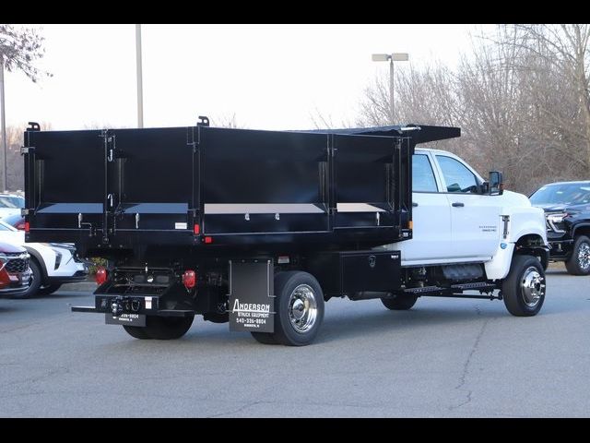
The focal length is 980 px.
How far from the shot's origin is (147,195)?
10578 millimetres

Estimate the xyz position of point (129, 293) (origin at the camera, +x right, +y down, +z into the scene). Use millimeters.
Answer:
(-1901, 821, 11219)

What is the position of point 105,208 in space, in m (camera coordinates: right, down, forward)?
(-2.10, -0.15, 10.80)

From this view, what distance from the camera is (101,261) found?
1916 centimetres

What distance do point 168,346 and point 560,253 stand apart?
12255 mm

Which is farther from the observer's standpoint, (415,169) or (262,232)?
(415,169)

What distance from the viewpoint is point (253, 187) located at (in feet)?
35.1

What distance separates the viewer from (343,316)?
14.7 meters

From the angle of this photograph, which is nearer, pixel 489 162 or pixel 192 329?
pixel 192 329

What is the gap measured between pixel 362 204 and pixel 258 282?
176 centimetres

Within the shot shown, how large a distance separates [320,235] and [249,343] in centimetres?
160

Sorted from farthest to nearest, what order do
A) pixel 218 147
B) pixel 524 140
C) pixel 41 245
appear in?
pixel 524 140
pixel 41 245
pixel 218 147

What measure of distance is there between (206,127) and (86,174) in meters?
1.70

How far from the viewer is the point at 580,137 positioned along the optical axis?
3195cm

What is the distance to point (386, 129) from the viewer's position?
12789mm

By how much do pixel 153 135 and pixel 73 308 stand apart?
2451 mm

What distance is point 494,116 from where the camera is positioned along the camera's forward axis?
1289 inches

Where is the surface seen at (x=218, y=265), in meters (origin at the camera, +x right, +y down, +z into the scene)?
(-0.88, 0.50, 11.17)

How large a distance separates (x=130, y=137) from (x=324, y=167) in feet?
7.54

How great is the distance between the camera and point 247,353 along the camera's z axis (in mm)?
10906

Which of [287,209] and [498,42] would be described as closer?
[287,209]

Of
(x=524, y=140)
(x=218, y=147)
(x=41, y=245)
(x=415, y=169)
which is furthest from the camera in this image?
(x=524, y=140)

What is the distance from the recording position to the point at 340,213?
11.6m
